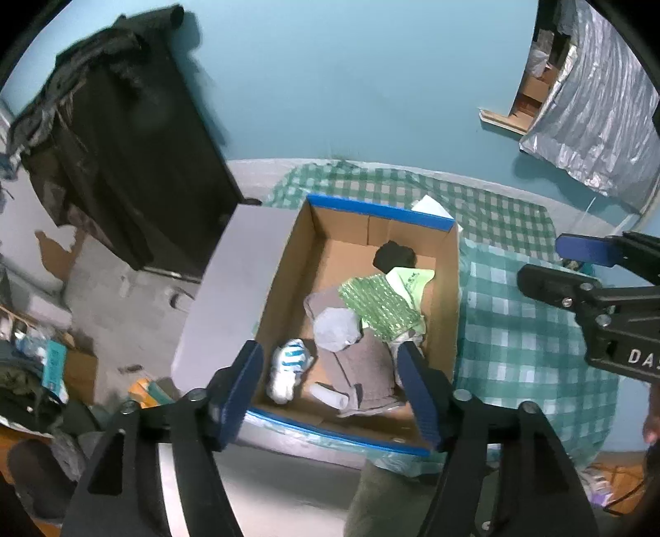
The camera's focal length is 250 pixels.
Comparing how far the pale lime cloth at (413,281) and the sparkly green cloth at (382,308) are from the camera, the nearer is the sparkly green cloth.
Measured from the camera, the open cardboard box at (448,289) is 31.7 centimeters away.
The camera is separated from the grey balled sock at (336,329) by 32.1 centimeters.
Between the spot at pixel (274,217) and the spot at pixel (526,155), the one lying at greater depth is the spot at pixel (526,155).
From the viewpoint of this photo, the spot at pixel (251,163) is 101.8 centimeters away.
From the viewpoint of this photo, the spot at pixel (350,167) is 93.5 centimeters away.
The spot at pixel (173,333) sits 116.9 centimeters from the camera.
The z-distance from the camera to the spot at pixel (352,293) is 34.5 centimeters.
